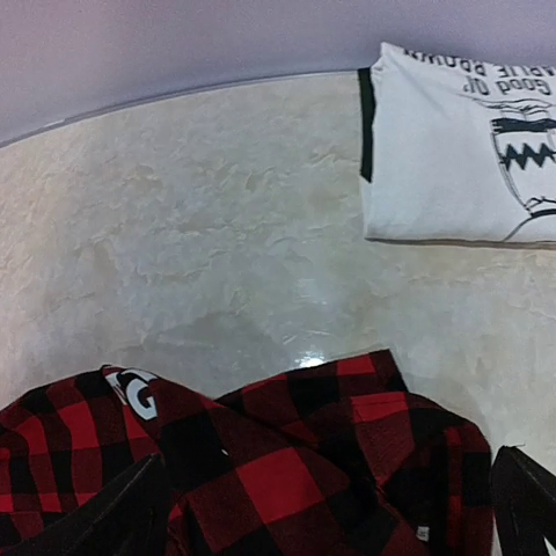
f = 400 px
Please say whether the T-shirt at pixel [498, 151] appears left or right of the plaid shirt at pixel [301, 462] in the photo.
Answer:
right
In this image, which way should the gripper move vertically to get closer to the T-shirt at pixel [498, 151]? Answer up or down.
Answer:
up
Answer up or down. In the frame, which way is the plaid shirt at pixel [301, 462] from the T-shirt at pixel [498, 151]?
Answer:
down
